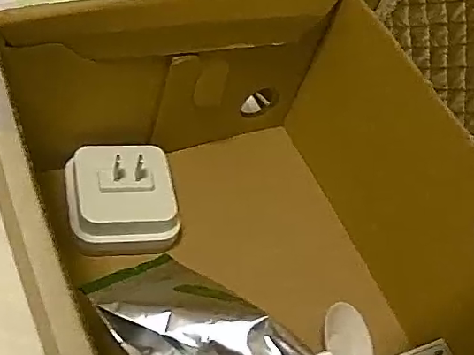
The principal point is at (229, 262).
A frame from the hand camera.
Operator: How is the white plug adapter positioned relative to the camera? Give its x, y, z in inches, where the axes are x forward, y right, z down.
Robot: (14.6, -2.0, -0.7)
